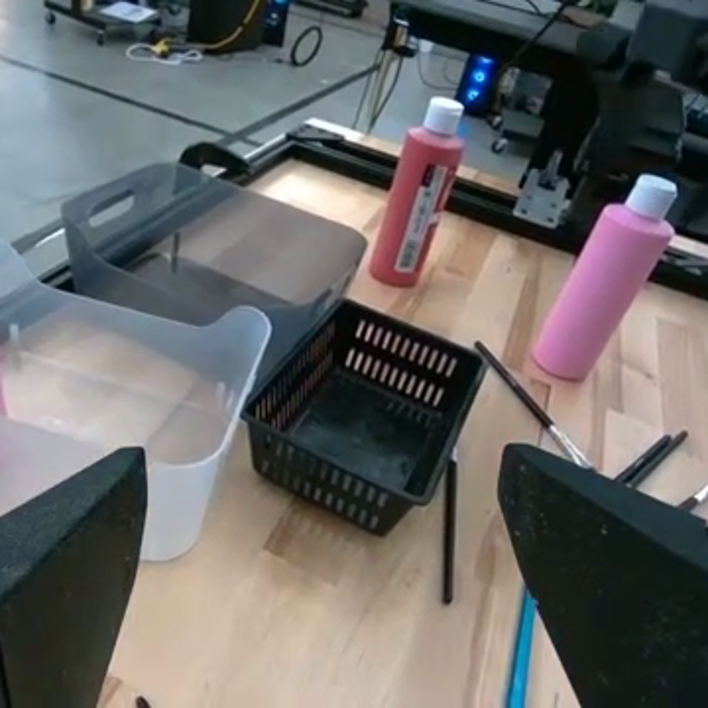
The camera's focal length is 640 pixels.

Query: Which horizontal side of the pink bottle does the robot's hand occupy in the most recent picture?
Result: left
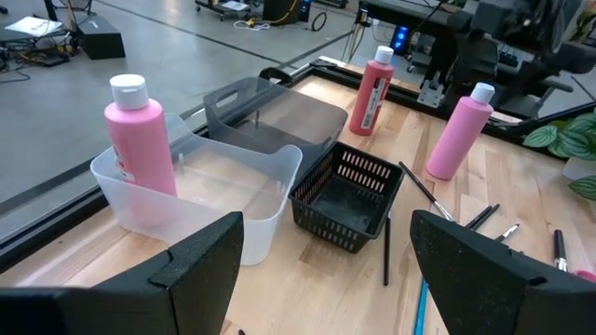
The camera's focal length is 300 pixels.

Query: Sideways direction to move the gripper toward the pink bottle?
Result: right
